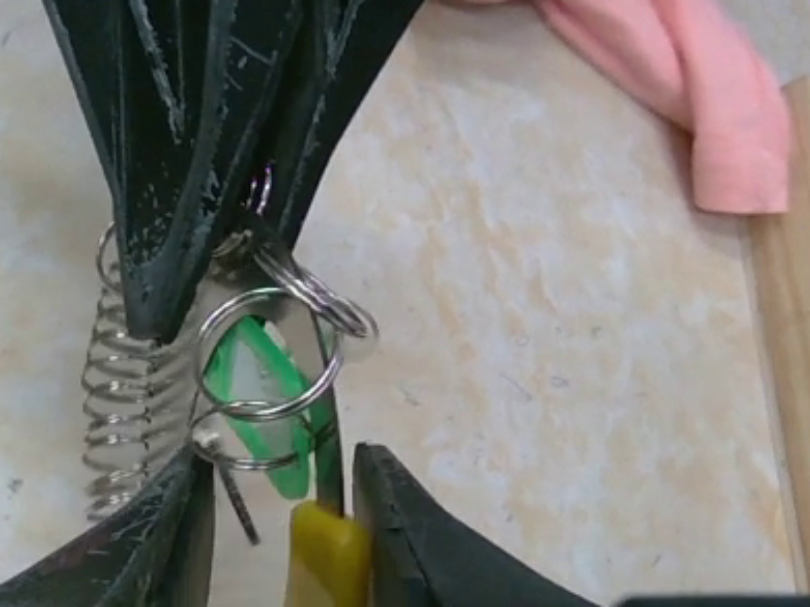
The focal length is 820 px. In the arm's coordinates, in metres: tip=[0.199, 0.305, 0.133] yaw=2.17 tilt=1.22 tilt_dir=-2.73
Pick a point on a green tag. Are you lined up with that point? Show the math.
Green tag: pixel (249, 367)
Spot straight below the gripper: (104, 519)
Offset right in the picture ~ -0.017 m (as if seen from straight overhead; perspective puts the point's pixel right of the landing spot)
Offset up in the picture ~ 0.011 m
Picture right, in the arm's axes = (cos(yaw), sin(yaw)) = (cos(2.17), sin(2.17)) = (-0.564, 0.826)
Picture up, in the arm's axes = (-sin(yaw), cos(yaw)) = (-0.826, -0.564)
Move = offset right * picture right + offset up * picture up = -0.017 * (-0.564, 0.826) + 0.011 * (-0.826, -0.564) = (0.001, -0.020) m
Goal = tip + move = (0.199, 0.305) + (0.001, -0.020) = (0.200, 0.285) m
Distance to move = sqrt(0.001**2 + (-0.020)**2) = 0.02002 m
Lined up (within 0.02 m)? 0.02002 >= 0.02, so no
